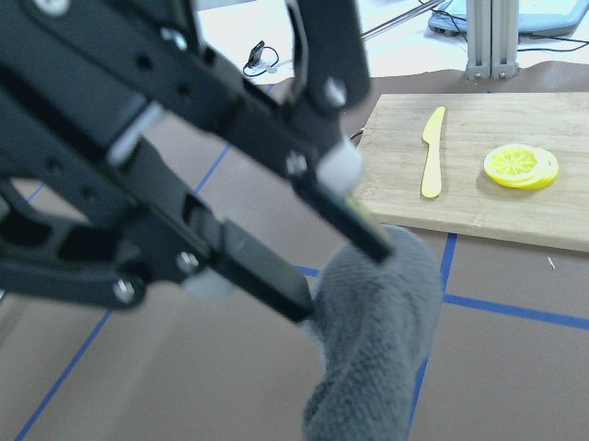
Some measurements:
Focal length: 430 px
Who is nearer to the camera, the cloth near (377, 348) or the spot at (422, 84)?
cloth near (377, 348)
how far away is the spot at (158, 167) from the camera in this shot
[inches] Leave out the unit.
5
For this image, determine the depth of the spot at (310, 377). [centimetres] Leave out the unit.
41
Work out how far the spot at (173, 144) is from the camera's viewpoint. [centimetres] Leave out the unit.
80
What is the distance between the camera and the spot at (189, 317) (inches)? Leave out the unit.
20
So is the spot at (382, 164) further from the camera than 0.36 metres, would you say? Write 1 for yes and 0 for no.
1
